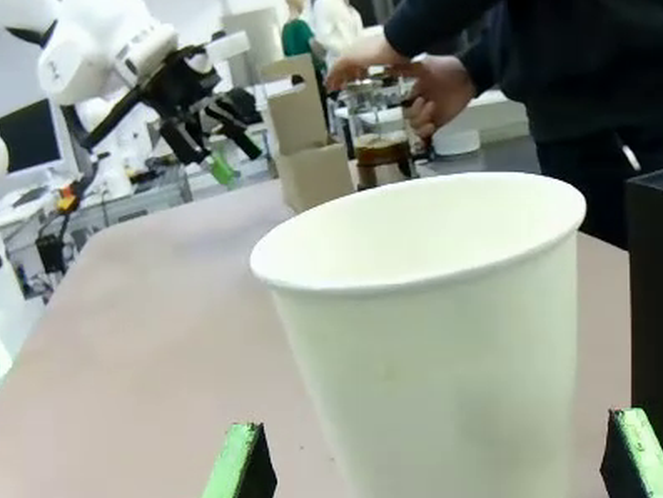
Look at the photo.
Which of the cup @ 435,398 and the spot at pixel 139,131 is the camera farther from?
Depth comparison of the cup @ 435,398 and the spot at pixel 139,131: the farther is the spot at pixel 139,131.
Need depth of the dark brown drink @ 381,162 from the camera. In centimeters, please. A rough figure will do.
The estimated depth of the dark brown drink @ 381,162 from the camera is 89 cm.
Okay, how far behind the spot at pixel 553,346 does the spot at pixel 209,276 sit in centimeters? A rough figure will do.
Taking the spot at pixel 553,346 as the reference, the spot at pixel 209,276 is farther away by 56 cm.
